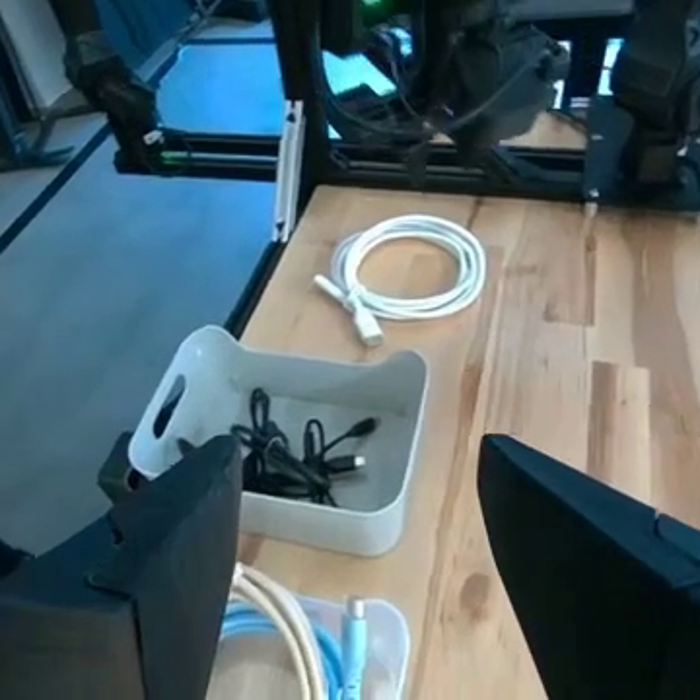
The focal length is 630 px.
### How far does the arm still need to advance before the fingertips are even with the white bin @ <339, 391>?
Still 38.4 centimeters.

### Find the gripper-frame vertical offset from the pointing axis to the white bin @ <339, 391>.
It's 16.0 centimeters down.

